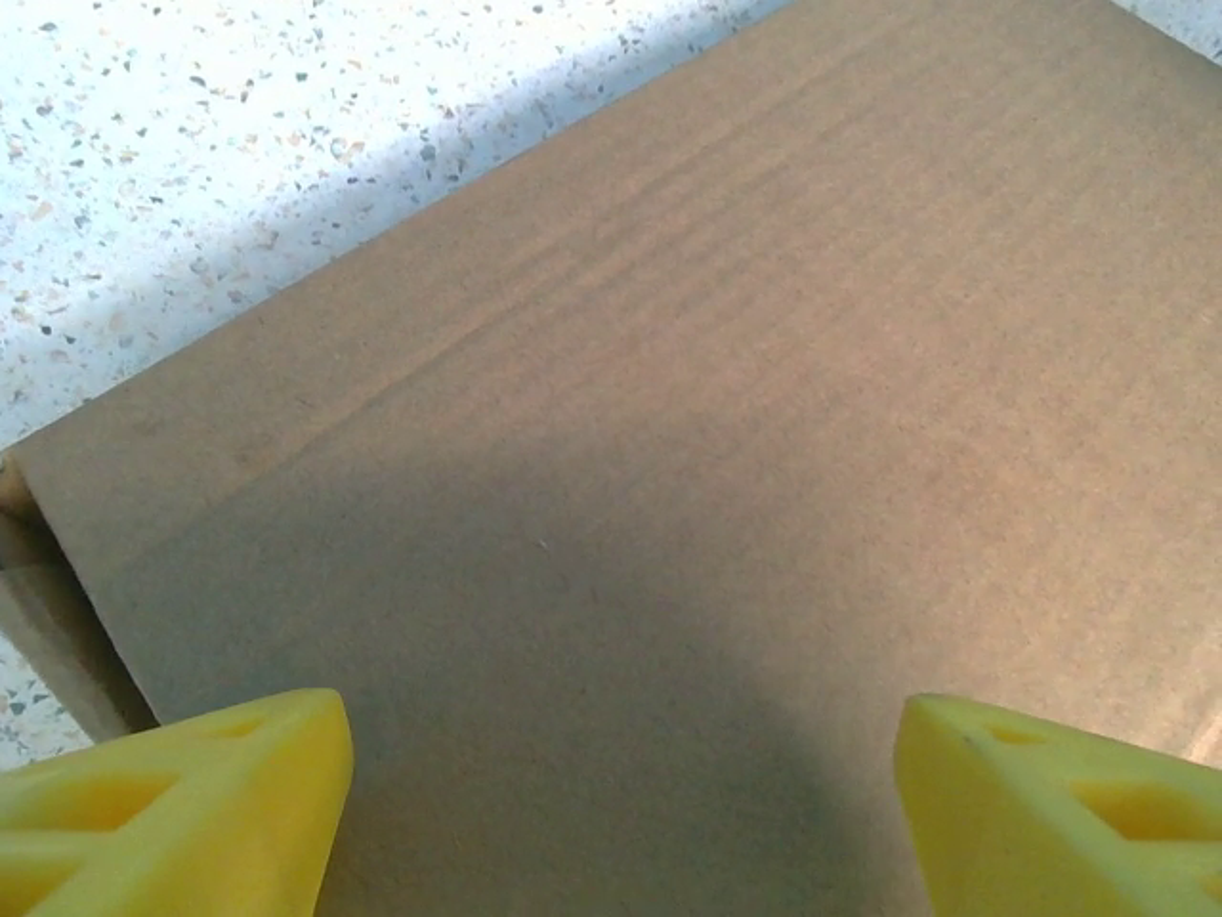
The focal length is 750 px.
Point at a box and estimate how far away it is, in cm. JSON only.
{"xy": [783, 409], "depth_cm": 13.5}
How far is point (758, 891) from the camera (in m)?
0.100
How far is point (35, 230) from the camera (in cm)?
17.5
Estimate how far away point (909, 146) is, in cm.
16.9
